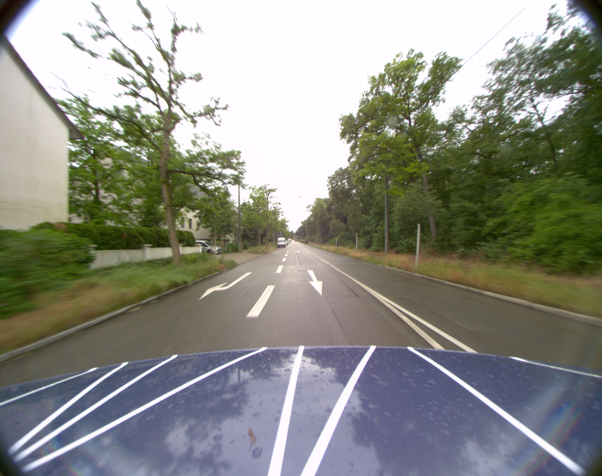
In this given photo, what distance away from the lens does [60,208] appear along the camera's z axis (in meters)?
11.7

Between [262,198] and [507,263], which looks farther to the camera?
[262,198]

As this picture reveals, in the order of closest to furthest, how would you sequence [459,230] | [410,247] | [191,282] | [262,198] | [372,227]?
1. [191,282]
2. [459,230]
3. [410,247]
4. [262,198]
5. [372,227]

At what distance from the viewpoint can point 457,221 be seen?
15.6m

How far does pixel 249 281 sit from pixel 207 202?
8296 millimetres

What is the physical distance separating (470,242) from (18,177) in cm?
2865

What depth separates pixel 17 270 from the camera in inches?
163

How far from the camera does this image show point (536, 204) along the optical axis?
1073cm

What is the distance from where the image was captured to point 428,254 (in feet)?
59.6

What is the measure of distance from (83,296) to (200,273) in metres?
4.39

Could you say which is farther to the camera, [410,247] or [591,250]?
[410,247]

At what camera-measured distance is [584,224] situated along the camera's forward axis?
8335 millimetres

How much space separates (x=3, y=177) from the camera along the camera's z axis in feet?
31.4

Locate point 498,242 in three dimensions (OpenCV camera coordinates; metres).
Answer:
(11.68, 0.13, 12.59)

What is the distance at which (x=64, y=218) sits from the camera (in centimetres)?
1183

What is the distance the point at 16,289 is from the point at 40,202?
10.9m

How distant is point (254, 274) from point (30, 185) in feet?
39.0

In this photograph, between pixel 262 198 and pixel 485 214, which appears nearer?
pixel 485 214

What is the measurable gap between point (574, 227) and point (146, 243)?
21.2m

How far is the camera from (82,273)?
786 cm

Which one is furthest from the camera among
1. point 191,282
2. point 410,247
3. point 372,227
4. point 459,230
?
point 372,227

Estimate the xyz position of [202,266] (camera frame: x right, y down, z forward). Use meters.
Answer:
(-5.04, 1.34, 10.72)

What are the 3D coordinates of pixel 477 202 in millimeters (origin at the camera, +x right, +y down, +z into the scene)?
(13290, -2900, 16037)
